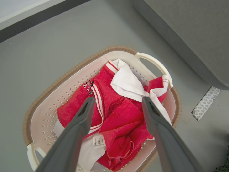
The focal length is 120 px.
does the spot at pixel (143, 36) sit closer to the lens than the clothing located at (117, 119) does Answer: no
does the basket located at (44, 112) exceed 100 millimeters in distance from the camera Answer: yes
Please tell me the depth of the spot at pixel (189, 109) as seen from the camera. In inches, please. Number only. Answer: 16.6
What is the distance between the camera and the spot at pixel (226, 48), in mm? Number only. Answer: 290
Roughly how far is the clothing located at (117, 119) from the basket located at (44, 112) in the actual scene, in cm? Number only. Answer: 15.8
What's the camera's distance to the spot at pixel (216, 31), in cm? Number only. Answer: 28.9
